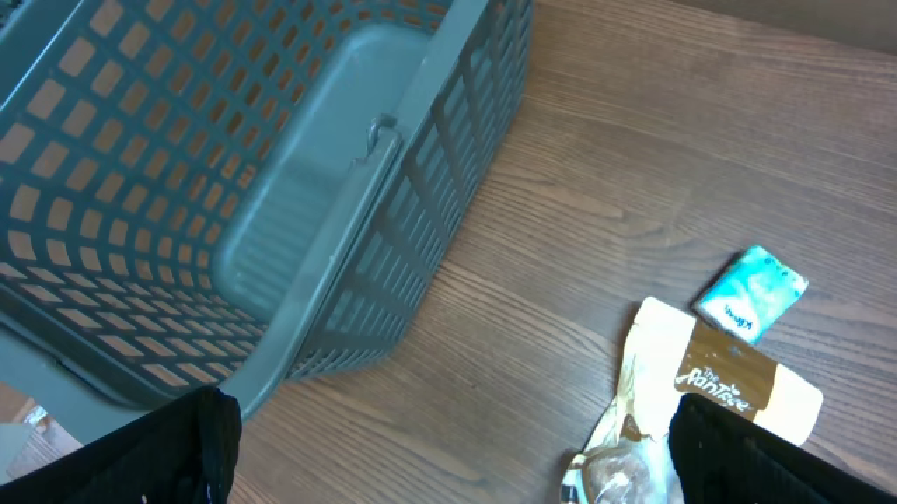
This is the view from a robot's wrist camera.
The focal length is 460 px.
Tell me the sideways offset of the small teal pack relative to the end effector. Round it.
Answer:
About 0.25 m right.
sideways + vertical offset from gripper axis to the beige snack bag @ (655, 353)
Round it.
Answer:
It's 0.17 m right and 0.16 m down in the gripper's frame.
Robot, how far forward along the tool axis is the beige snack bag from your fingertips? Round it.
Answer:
About 0.22 m, forward only.
